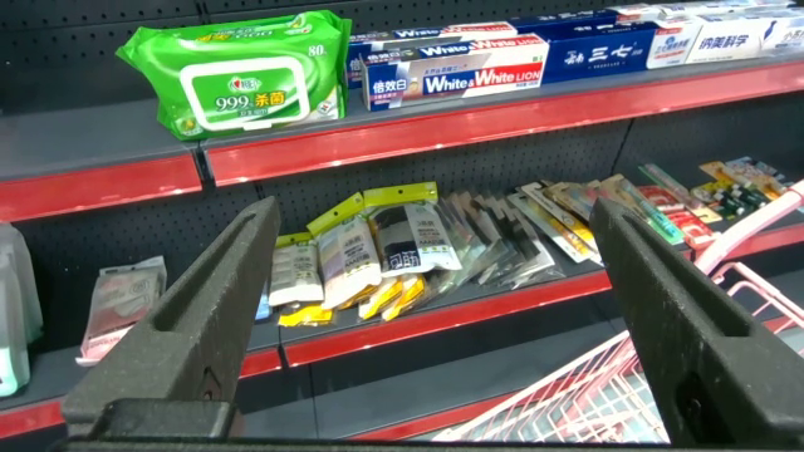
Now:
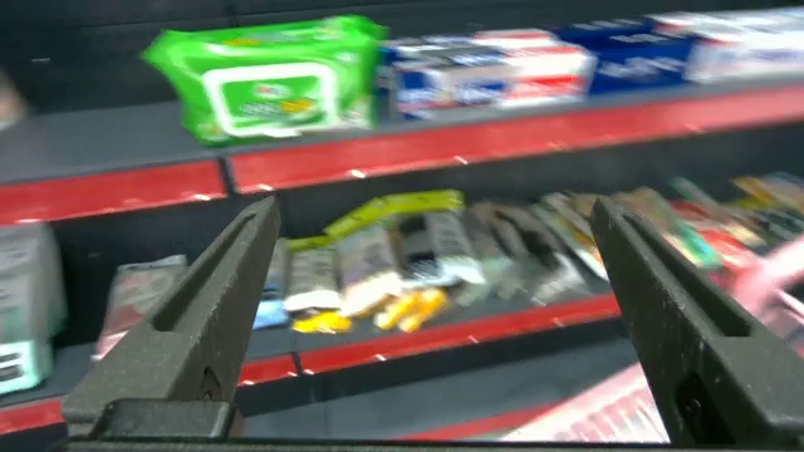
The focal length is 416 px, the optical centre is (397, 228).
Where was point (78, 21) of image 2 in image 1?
[44, 19]
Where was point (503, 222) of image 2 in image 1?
[479, 212]
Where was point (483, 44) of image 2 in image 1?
[450, 36]
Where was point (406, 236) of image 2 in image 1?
[385, 228]
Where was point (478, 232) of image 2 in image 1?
[455, 222]
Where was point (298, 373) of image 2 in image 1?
[283, 365]
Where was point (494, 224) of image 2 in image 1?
[470, 213]
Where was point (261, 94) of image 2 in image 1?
[235, 88]
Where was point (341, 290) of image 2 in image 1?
[323, 283]
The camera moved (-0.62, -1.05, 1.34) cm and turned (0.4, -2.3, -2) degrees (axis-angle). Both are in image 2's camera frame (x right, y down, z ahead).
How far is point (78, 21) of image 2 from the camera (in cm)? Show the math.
Match in image 1: (44, 19)
Lens distortion: small
With the camera's turn undone = (44, 19) rotated by (-0.4, 2.3, 2) degrees = (80, 18)
Parallax in y = 18 - 21 = -3 px, too small to triangulate
Depth ≈ 56.2 cm
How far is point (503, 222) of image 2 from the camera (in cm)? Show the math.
Match in image 1: (479, 212)
Lens distortion: small
With the camera's turn undone = (479, 212) rotated by (-0.4, 2.3, 2) degrees = (497, 218)
Parallax in x = 497 - 503 = -6 px, too small to triangulate
Depth ≈ 83.9 cm
